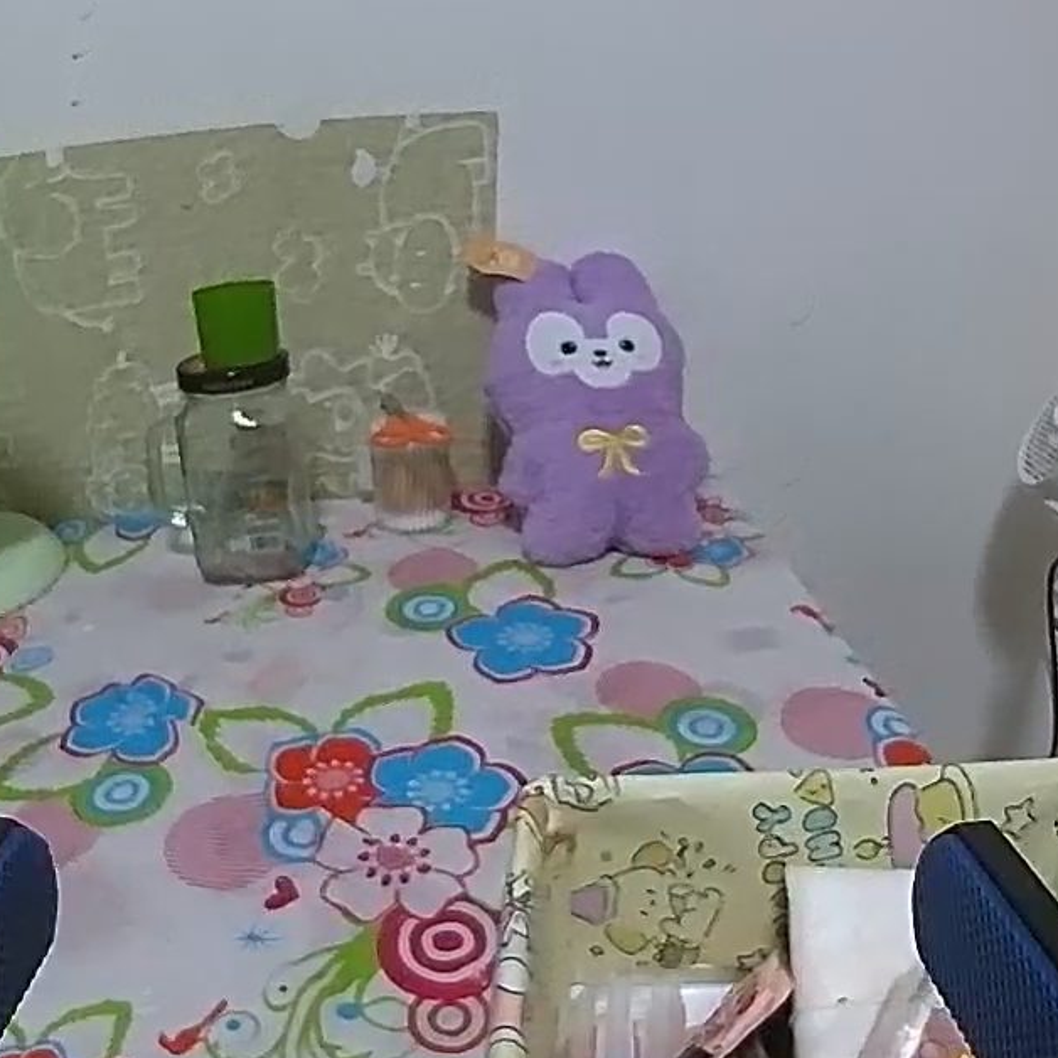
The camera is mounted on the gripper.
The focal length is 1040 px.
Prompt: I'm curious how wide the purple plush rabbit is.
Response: 12.7 centimeters

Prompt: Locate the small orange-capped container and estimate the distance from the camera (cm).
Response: column 411, row 467, 70.2 centimeters

